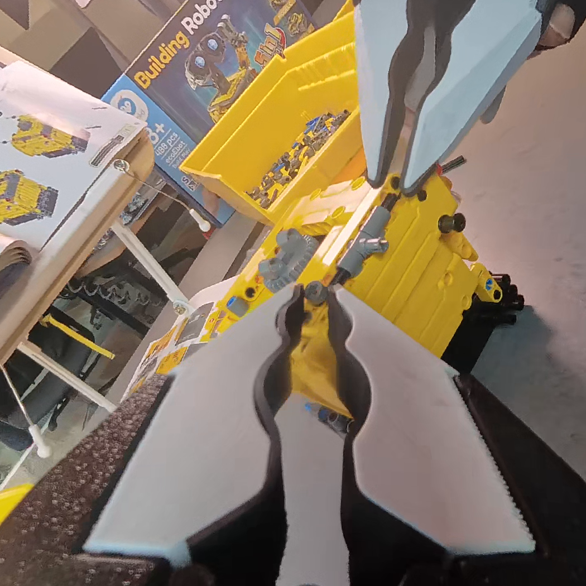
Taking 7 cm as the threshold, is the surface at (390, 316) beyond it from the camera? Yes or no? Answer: yes
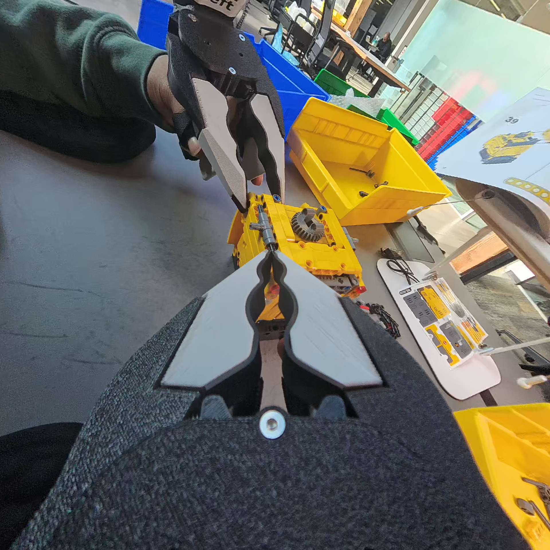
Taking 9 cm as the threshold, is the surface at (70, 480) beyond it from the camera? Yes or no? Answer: no
